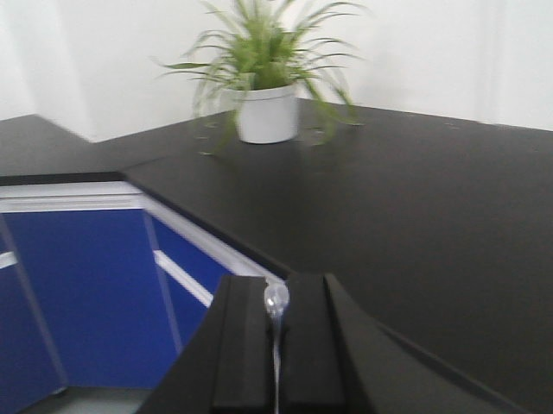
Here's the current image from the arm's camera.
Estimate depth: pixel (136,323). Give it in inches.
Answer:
about 45.2 in
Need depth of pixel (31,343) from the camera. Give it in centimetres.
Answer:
about 117.1 cm
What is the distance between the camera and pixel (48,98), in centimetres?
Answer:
about 141.5 cm
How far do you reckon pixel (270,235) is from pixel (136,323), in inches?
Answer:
about 27.9 in
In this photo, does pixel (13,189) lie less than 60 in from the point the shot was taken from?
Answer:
yes
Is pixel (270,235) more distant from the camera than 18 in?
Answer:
yes
